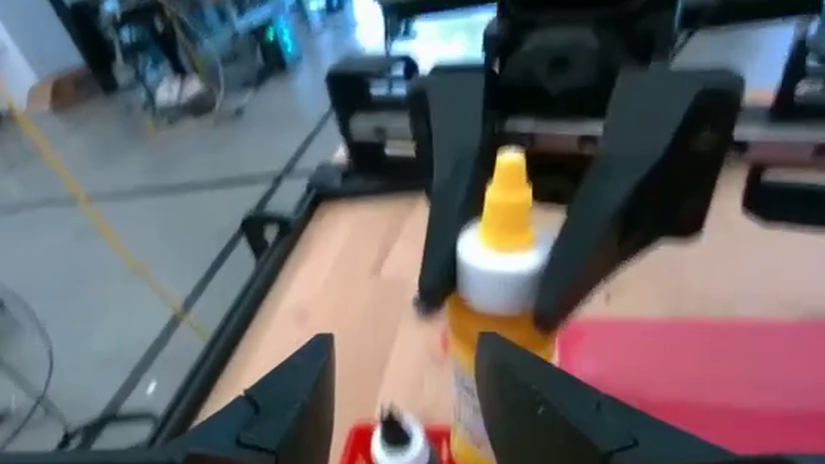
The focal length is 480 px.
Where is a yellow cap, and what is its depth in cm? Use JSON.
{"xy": [507, 235], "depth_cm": 11.8}
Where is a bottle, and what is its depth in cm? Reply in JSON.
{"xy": [405, 455], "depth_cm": 22.7}
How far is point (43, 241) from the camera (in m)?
3.082
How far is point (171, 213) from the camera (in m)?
2.905
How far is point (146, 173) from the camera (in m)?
3.608
